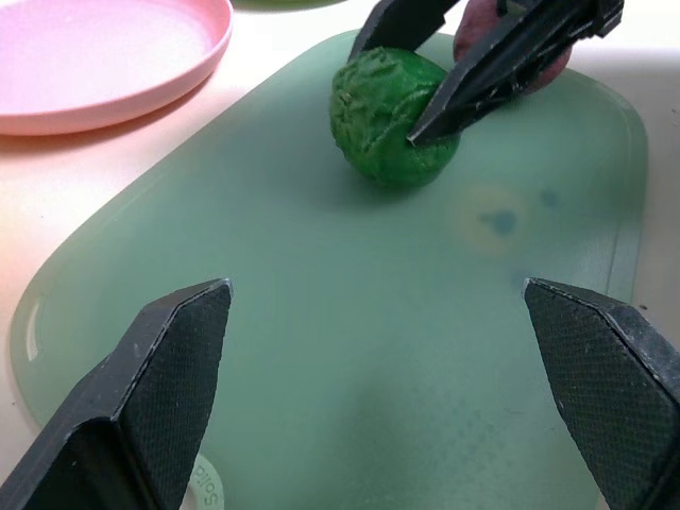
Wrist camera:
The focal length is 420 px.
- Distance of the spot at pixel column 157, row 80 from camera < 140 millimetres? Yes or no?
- No.
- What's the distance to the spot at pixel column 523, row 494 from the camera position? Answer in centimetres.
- 11.9 centimetres.
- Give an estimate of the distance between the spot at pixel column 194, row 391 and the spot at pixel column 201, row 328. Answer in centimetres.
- 1.2 centimetres.
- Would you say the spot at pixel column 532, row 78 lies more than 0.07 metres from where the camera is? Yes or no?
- Yes.
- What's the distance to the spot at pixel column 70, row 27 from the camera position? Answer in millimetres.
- 291 millimetres.
